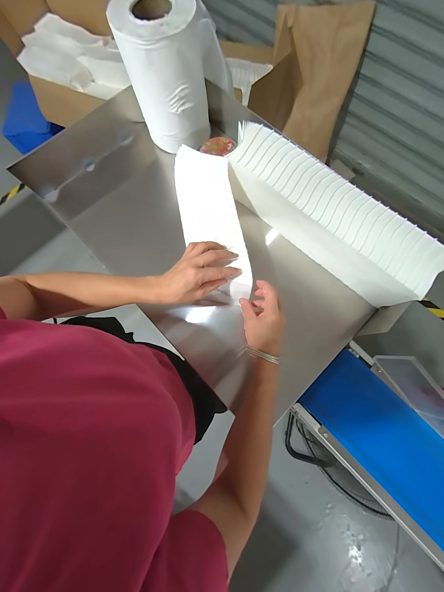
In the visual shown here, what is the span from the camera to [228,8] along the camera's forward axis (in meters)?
1.483

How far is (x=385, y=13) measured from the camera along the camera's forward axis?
3.290ft

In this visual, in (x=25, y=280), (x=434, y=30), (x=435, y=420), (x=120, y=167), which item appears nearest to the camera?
(x=25, y=280)

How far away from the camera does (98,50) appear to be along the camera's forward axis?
133.8 centimetres

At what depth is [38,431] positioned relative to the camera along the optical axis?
0.519ft

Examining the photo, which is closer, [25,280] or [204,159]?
[25,280]

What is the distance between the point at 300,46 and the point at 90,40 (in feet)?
4.095

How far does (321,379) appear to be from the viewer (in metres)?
0.453

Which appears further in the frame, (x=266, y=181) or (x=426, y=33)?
(x=426, y=33)

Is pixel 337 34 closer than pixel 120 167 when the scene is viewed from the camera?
No

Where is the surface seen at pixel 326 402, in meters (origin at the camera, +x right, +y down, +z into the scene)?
(0.225, 0.229, 0.443)

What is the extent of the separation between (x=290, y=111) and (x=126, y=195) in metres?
1.239

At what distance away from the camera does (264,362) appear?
0.340m

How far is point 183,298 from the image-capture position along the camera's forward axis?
35.2cm

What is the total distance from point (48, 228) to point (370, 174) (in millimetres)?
2546

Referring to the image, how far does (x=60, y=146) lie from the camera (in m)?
0.518

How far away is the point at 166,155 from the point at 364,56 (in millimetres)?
1360

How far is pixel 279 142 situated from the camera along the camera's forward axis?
0.460 meters

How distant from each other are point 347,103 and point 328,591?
2.662 meters

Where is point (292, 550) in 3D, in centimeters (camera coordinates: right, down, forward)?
(35.6, 127.7, 103.1)

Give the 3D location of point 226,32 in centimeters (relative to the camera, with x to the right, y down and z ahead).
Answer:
(4.2, -196.9, 161.9)

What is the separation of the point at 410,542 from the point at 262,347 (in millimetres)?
1561

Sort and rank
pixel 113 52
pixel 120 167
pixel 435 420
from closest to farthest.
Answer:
pixel 435 420 → pixel 120 167 → pixel 113 52
